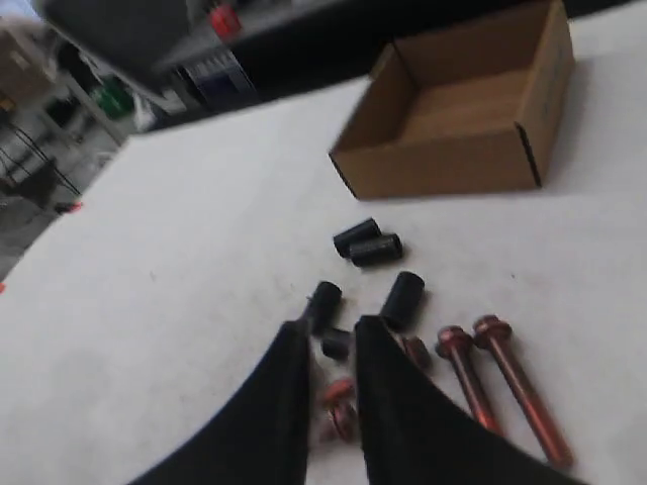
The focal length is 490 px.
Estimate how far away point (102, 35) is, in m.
1.319
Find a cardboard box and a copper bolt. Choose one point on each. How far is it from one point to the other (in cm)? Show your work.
Cardboard box: pixel (457, 115), depth ≈ 42.5 cm
Copper bolt: pixel (492, 332), depth ≈ 25.6 cm
Offset in the image plane ≈ 15.0 cm
Depth offset = 42.5 − 25.6 = 16.9 cm
Total distance = √(offset in the image plane² + depth offset²) = √(15.0² + 16.9²) = 22.6 cm
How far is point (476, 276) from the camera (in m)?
0.298
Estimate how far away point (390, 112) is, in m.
0.463
